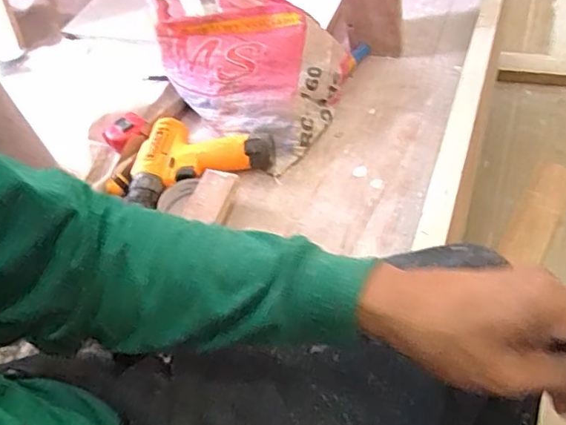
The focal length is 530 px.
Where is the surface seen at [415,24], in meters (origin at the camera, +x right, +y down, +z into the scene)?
(0.269, -0.380, 1.013)

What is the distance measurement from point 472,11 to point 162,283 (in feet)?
2.841

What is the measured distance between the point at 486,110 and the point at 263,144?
2.754ft

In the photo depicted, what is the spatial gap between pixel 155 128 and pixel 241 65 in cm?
17.0

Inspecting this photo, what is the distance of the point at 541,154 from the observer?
1217 millimetres

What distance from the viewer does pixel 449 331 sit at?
307 millimetres

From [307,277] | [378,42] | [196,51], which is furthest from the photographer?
[378,42]

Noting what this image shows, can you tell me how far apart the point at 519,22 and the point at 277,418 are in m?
1.457

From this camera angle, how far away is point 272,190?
0.774 meters

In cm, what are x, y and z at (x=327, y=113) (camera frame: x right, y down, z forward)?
(7.5, -16.3, 84.4)

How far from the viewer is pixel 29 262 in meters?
0.352

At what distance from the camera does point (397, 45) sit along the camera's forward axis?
92.2cm

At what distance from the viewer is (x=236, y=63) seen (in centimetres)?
80.8

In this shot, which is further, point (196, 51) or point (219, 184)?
point (196, 51)

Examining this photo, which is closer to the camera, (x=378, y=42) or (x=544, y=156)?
(x=378, y=42)

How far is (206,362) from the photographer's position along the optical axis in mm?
459

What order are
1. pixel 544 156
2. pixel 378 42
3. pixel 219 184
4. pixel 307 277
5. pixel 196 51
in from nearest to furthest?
1. pixel 307 277
2. pixel 219 184
3. pixel 196 51
4. pixel 378 42
5. pixel 544 156

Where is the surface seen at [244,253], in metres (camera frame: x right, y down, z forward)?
(-0.024, 0.026, 0.379)

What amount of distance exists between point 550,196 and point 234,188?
2.375 feet

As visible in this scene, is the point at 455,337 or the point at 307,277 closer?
the point at 455,337

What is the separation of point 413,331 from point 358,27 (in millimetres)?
737

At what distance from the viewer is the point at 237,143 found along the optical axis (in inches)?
31.05

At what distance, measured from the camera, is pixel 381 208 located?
0.716 m
